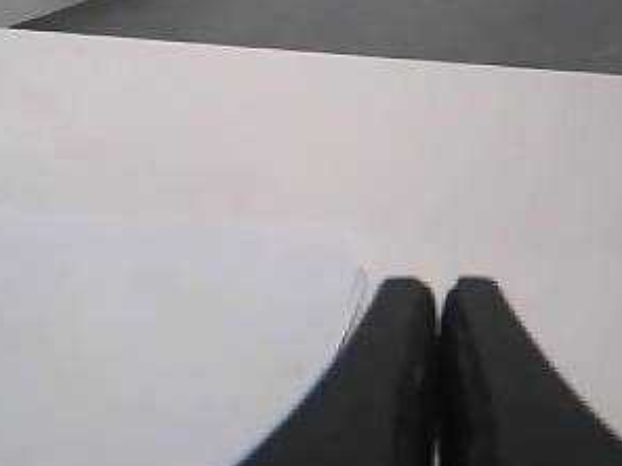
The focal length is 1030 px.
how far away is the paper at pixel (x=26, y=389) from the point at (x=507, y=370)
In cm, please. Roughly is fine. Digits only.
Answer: 37
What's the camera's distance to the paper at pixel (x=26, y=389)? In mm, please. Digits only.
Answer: 437
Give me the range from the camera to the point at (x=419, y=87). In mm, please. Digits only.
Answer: 662
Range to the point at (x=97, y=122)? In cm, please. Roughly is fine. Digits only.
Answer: 65
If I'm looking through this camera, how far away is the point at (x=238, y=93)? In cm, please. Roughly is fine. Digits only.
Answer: 67
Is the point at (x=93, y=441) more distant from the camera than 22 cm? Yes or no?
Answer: yes
